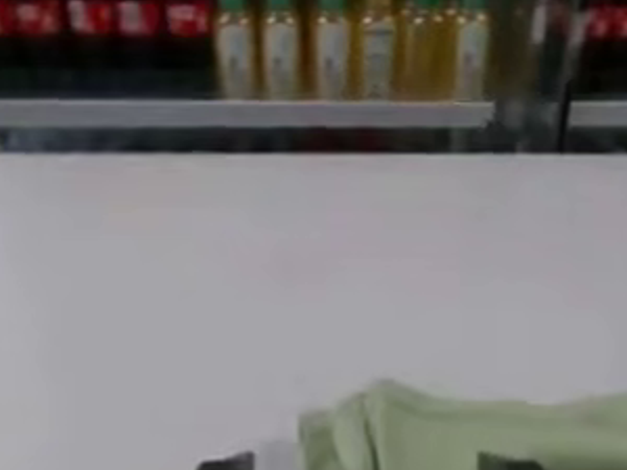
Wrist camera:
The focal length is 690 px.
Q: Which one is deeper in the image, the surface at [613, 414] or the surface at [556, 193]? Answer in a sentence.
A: For the surface at [556, 193] versus the surface at [613, 414], the deeper object is the surface at [556, 193].
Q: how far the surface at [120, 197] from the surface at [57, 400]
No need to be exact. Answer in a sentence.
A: The distance separating the surface at [120, 197] and the surface at [57, 400] is roughly 0.25 m.
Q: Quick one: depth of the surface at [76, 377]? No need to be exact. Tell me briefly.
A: The surface at [76, 377] sits 0.34 m from the camera.
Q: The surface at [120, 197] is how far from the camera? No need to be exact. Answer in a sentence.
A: The range from the camera to the surface at [120, 197] is 0.55 m.
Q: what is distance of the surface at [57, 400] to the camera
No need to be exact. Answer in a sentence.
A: The estimated depth of the surface at [57, 400] from the camera is 0.32 m.
